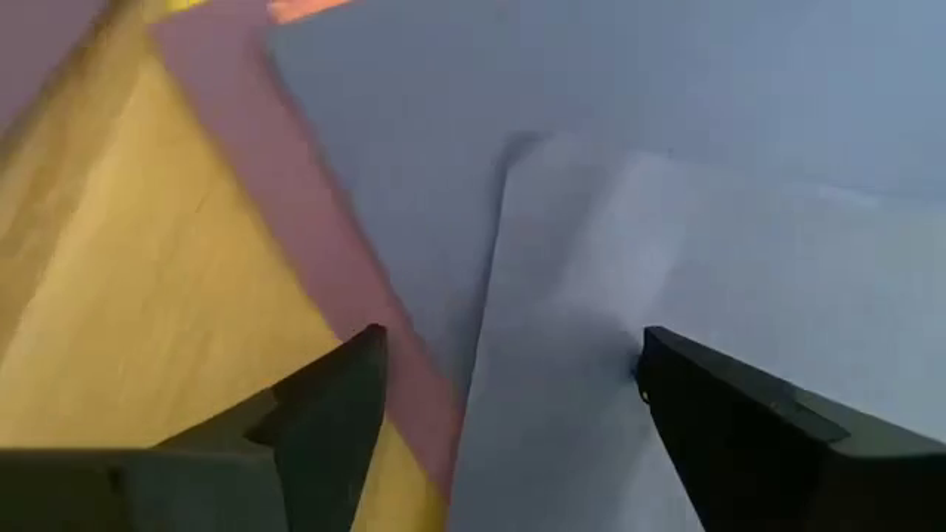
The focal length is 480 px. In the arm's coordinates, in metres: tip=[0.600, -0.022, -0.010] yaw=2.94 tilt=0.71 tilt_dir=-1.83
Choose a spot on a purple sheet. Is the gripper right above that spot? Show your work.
Purple sheet: at (209, 37)
Going straight down, the gripper lands at: (521, 349)
Error right in the picture ≈ -0.084 m
Error up in the picture ≈ 0.084 m
Picture right, in the arm's axes = (cos(yaw), sin(yaw)) = (cos(2.94), sin(2.94)) = (-0.980, 0.200)
Picture up, in the arm's axes = (-sin(yaw), cos(yaw)) = (-0.200, -0.980)
Move = error right * picture right + error up * picture up = -0.084 * (-0.980, 0.200) + 0.084 * (-0.200, -0.980) = (0.066, -0.099) m
Target = tip + move = (0.600, -0.022) + (0.066, -0.099) = (0.666, -0.121) m
Length of the move = sqrt(0.066^2 + (-0.099)^2) = 0.119 m
Lined up (within 0.02 m)? 0.119 >= 0.02, so no
